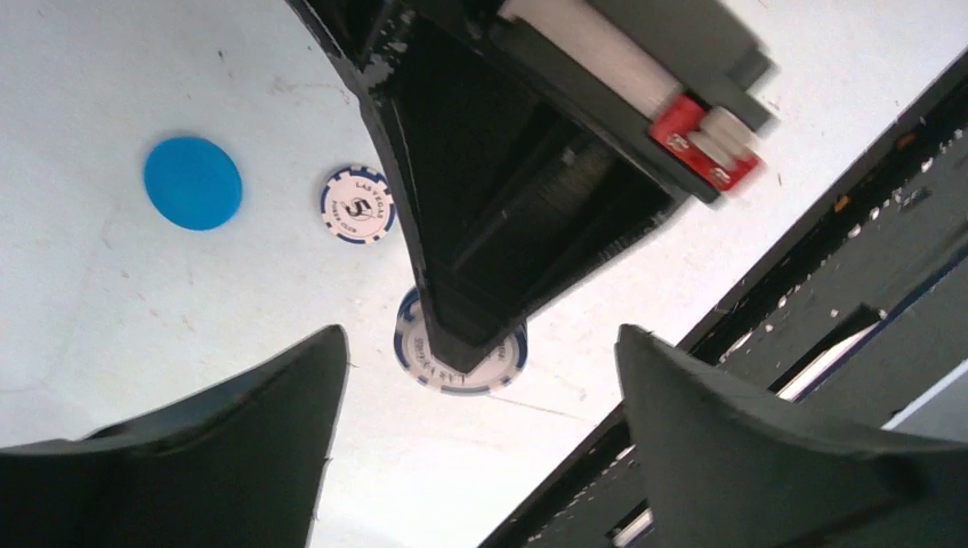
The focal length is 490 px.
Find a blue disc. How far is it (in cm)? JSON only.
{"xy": [192, 183], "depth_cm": 26.1}
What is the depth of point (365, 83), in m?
0.088
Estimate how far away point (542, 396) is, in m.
0.313
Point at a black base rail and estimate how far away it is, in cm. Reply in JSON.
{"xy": [799, 343], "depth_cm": 29.7}
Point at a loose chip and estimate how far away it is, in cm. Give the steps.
Location: (357, 206)
Endpoints: (345, 167), (366, 244)
Size in pixels = √((366 - 345)² + (244 - 167)²) = 80 px
Real size ≈ 4.2 cm
Depth = focal length × real size / size in pixels = 490 × 4.2 / 80 = 25.7 cm
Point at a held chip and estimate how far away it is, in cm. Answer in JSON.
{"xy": [503, 361], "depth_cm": 14.1}
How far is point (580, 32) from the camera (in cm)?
7.1
